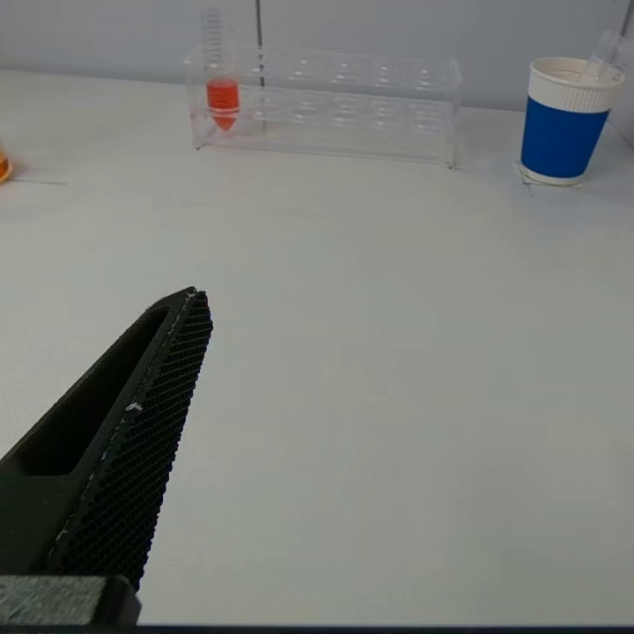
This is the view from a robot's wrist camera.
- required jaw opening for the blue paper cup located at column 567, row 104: 64 millimeters
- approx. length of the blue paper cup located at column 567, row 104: 110 millimeters
